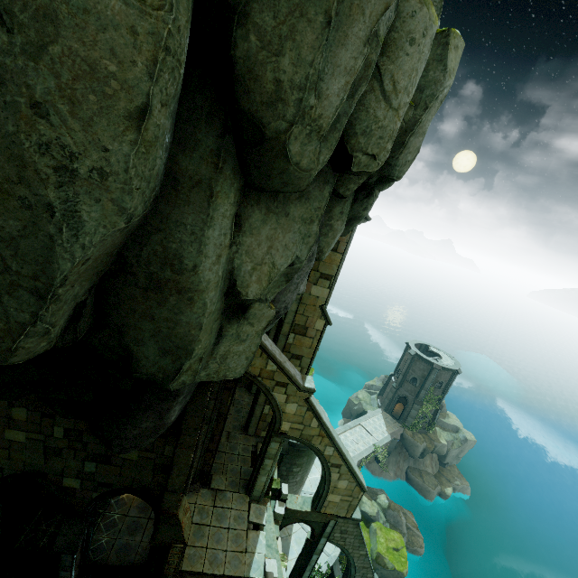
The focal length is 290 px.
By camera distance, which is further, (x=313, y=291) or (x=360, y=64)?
(x=313, y=291)

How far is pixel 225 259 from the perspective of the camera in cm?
496

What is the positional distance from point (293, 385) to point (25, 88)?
41.7 ft

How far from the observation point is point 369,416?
1505 inches

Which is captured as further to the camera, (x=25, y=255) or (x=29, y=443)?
(x=29, y=443)

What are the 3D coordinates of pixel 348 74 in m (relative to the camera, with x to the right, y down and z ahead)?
(0.75, -2.70, 3.64)

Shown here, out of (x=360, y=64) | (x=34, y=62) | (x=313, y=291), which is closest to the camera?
(x=34, y=62)

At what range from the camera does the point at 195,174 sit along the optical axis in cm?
409

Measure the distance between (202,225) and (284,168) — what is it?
1.50 m

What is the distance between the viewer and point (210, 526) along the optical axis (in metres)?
13.7

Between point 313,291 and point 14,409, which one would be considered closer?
point 14,409

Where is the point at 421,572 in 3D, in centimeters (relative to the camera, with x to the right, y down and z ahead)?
(1335, 2856, 2916)

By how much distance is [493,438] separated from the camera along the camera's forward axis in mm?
63688

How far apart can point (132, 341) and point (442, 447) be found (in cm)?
4475

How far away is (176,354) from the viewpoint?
18.6 ft

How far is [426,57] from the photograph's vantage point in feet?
15.9

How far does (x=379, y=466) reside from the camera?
36.8 meters

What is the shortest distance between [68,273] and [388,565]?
1318 inches

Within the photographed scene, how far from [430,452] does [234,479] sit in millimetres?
31079

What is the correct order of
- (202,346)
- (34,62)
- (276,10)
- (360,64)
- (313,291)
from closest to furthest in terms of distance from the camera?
(34,62) < (276,10) < (360,64) < (202,346) < (313,291)

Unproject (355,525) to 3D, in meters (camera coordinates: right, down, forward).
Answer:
(3.87, 13.76, 16.84)

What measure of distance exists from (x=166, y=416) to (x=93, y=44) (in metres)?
7.73

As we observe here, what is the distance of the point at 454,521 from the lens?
38344mm
